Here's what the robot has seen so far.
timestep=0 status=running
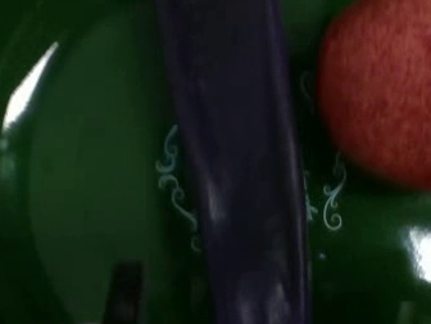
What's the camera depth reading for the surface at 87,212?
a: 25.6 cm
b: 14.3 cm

a

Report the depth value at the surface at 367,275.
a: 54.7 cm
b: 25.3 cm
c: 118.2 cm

b

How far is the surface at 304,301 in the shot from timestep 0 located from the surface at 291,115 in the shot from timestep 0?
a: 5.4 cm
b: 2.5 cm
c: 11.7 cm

a

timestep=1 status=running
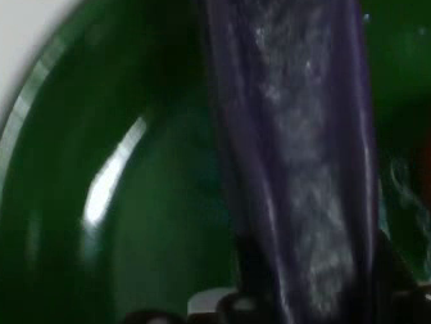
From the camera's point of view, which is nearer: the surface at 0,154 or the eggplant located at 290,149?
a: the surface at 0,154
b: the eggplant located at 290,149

b

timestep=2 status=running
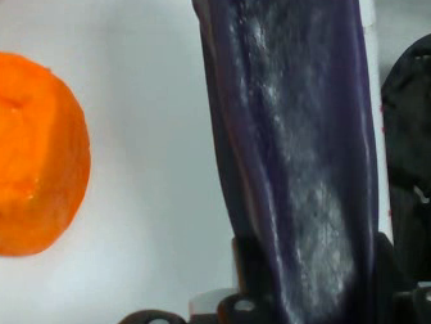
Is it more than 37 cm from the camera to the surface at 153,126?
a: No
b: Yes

a

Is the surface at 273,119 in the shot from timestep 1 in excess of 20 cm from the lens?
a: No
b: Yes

a

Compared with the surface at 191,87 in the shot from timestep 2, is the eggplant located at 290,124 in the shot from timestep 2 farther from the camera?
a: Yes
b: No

b

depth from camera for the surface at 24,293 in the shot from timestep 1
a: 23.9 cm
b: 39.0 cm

a

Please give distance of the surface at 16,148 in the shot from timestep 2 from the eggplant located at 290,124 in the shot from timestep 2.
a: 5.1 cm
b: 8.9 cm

b

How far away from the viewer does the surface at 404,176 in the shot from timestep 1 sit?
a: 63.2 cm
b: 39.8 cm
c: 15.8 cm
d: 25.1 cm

d

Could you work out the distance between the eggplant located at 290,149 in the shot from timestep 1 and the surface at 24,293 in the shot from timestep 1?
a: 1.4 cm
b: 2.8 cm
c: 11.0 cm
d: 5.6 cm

c

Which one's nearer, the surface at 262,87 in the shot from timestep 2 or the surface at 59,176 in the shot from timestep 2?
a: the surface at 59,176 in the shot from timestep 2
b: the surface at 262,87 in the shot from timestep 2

b

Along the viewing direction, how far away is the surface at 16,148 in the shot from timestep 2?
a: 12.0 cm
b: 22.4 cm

b

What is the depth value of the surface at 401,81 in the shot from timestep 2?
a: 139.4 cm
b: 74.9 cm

b

